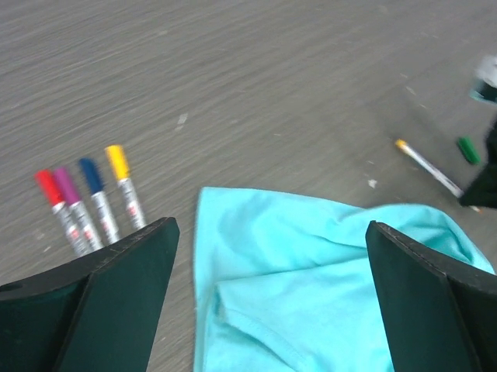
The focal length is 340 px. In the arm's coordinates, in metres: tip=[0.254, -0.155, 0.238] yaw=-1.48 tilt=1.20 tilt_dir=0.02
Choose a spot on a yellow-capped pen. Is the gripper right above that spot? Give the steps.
Yellow-capped pen: at (116, 158)
Where the gripper would land: (236, 269)
Error right in the image ≈ -0.131 m
Error up in the image ≈ 0.113 m
Image right, in the arm's axes = (cos(yaw), sin(yaw)) = (cos(-1.48), sin(-1.48)) = (0.091, -0.996)
Image up, in the arm's axes = (-sin(yaw), cos(yaw)) = (0.996, 0.091)
Move = error right × image right + error up × image up = -0.131 × (0.091, -0.996) + 0.113 × (0.996, 0.091) = (0.101, 0.141) m
New position = tip + move = (0.254, -0.155) + (0.101, 0.141) = (0.355, -0.014) m
Length of the move = √(0.101² + 0.141²) = 0.173 m
Lined up (within 0.02 m)? 0.173 ≥ 0.02, so no
